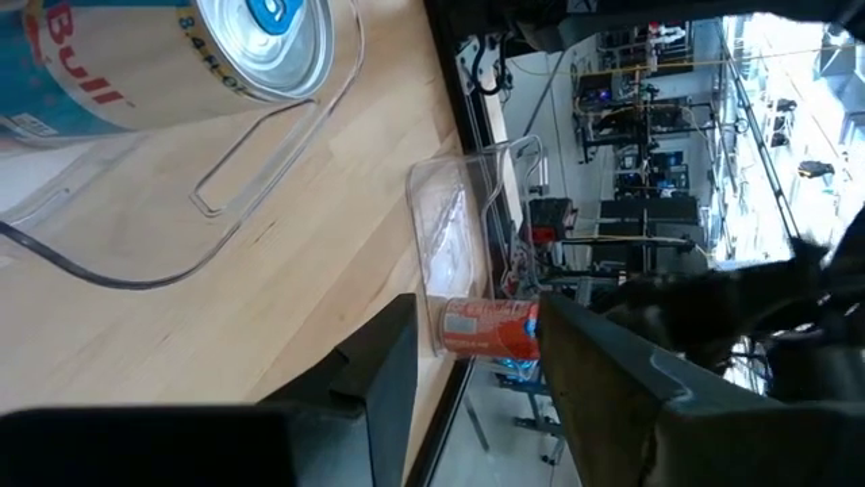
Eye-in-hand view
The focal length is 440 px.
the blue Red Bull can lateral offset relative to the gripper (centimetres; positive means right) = -10
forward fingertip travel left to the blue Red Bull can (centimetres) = 4
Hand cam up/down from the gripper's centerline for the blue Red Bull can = up
